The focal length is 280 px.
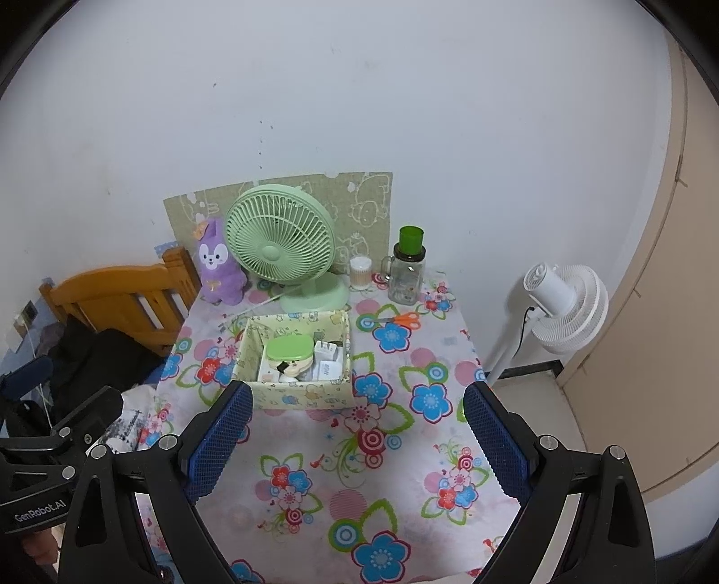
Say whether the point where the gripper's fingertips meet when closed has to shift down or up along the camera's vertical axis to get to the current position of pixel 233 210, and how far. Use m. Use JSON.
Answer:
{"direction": "up", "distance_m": 0.207}

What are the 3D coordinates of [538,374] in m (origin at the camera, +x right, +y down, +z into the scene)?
(1.026, 0.382, 1.295)

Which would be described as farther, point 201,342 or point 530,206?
point 530,206

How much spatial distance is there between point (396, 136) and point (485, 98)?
0.782 feet

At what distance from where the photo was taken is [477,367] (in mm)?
526

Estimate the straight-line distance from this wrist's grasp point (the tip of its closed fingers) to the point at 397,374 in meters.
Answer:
0.413

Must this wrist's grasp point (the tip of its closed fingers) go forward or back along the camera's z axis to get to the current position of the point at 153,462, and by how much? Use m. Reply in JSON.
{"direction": "back", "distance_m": 0.071}

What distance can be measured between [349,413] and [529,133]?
0.766 meters

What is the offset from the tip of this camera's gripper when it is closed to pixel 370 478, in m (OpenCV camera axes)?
(0.020, 0.234, 0.248)

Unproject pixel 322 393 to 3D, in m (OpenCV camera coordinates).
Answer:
(-0.055, 0.134, 0.417)

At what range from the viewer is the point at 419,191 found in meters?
0.617

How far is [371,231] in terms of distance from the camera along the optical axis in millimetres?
688

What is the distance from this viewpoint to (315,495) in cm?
35.7

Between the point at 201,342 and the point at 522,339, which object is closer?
the point at 201,342

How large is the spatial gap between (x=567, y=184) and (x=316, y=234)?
736mm

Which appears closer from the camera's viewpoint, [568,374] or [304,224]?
[304,224]

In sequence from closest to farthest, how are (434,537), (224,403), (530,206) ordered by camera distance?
(224,403) < (434,537) < (530,206)

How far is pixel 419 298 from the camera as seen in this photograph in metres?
0.686

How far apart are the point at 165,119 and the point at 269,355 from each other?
1.984ft

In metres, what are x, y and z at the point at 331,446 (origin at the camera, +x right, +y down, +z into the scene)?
(-0.043, 0.232, 0.421)

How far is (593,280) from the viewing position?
581mm

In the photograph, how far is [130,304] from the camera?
746 mm

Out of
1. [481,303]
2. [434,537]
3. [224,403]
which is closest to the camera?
[224,403]

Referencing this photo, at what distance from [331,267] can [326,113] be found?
1.336ft

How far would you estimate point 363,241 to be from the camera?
2.318ft

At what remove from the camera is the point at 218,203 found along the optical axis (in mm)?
595

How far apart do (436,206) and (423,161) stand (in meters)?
0.127
